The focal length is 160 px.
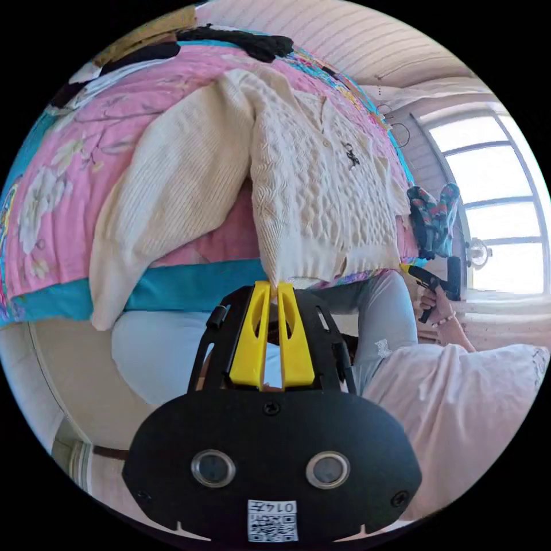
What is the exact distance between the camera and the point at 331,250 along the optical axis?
0.319 meters

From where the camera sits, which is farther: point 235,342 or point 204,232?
point 204,232

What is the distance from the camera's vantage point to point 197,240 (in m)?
0.203

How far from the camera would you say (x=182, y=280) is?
0.207 metres

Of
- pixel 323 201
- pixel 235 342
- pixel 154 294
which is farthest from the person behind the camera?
pixel 323 201

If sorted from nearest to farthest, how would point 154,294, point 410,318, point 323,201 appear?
point 154,294 < point 323,201 < point 410,318

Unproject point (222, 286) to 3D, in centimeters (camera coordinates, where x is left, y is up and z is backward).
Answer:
(8.5, -0.8, -23.9)

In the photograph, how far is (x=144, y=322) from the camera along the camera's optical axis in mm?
181

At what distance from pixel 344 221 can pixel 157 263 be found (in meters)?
0.363

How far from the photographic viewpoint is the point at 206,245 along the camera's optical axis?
0.693 ft

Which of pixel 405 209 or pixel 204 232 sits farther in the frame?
pixel 405 209

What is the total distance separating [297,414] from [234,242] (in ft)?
0.736

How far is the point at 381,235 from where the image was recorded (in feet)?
1.424

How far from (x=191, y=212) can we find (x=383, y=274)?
70.4 centimetres

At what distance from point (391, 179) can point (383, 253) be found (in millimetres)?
410

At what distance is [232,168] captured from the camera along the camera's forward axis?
195mm

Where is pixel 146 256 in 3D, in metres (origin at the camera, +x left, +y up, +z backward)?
(0.167, 0.032, -0.163)

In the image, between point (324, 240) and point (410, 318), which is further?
point (410, 318)

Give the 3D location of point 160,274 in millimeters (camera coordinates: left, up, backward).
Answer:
(161, 10, -188)

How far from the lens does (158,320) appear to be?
19.4cm

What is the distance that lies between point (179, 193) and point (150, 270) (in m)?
0.109

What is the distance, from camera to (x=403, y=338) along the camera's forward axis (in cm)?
40.1

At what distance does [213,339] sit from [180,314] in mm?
187
